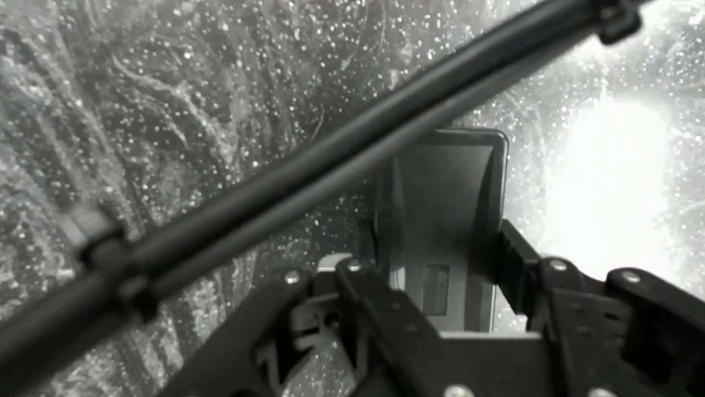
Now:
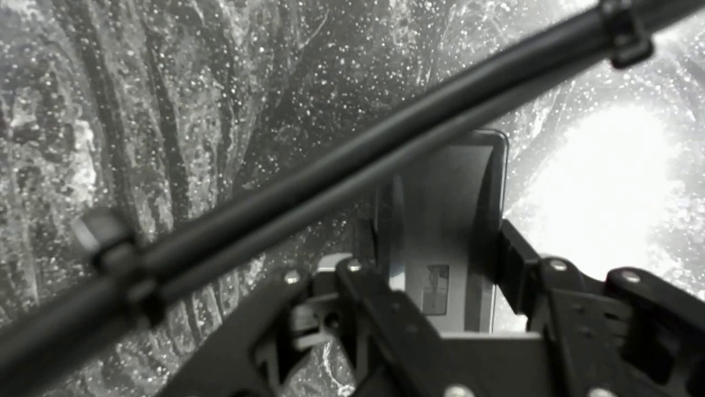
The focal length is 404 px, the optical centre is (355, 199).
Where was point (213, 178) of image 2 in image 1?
[221, 307]
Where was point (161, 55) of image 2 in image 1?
[143, 185]
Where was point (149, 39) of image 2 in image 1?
[128, 170]
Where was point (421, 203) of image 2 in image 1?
moved
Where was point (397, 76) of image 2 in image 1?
hidden
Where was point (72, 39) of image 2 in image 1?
[42, 183]
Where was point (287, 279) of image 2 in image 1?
on the gripper
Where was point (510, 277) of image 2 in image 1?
on the gripper
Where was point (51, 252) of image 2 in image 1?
out of view
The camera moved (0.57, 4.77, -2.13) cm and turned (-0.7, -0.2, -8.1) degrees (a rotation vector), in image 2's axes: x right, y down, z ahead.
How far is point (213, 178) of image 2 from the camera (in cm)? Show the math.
Same point in image 1: (221, 307)
Lens distortion: small
Corrected for the turn = (221, 307) rotated by (0.7, 0.2, 8.1) degrees = (209, 282)
Shift in y = 282 - 178 = 104 px
Pixels from centre = 282 - 199 = 83 px
Depth = (focal length * move down - pixels from centre * move ahead) / shift = (404 * 4.77 - 83 * (-2.13)) / 104 = (1927.08 - (-176.79)) / 104 = 2103.87 / 104 = 20.2 cm
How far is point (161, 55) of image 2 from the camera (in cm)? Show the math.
Same point in image 1: (143, 185)
Lens distortion: small
Corrected for the turn = (143, 185) rotated by (0.7, 0.2, 8.1) degrees = (149, 150)
Shift in y = 150 - 55 = 95 px
Pixels from centre = 150 - 199 = -49 px
Depth = (focal length * move down - pixels from centre * move ahead) / shift = (404 * 4.77 - (-49) * (-2.13)) / 95 = (1927.08 - 104.37) / 95 = 1822.71 / 95 = 19.2 cm
